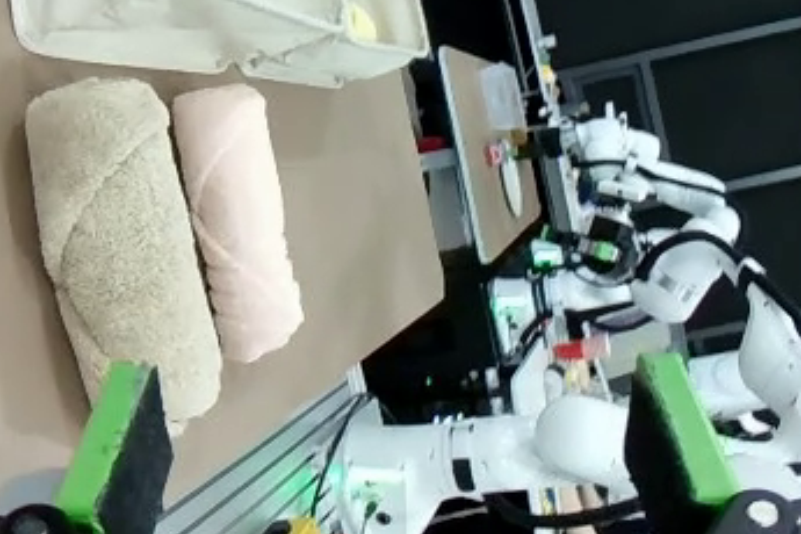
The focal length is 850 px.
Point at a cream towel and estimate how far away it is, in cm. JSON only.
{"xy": [221, 135], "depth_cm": 63.5}
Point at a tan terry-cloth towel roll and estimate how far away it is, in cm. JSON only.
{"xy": [107, 198], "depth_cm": 46.1}
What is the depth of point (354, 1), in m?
1.029
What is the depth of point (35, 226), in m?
0.486
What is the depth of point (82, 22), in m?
0.505
